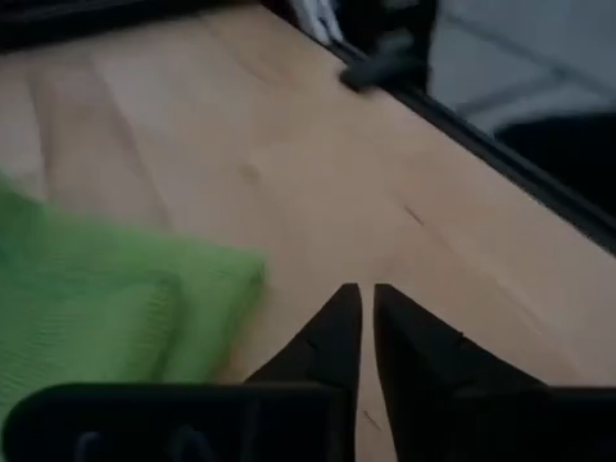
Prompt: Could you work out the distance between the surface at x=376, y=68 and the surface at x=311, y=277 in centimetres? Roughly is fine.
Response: 18

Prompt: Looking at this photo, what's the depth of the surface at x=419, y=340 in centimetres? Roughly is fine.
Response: 7

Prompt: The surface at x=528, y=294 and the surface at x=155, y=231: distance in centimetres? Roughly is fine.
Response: 16

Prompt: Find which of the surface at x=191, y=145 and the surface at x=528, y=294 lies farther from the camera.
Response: surface at x=191, y=145

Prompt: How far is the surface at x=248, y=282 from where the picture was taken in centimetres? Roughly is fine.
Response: 17

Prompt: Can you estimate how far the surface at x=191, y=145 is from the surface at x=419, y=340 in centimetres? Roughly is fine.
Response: 20

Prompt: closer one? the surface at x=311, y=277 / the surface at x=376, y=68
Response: surface at x=311, y=277

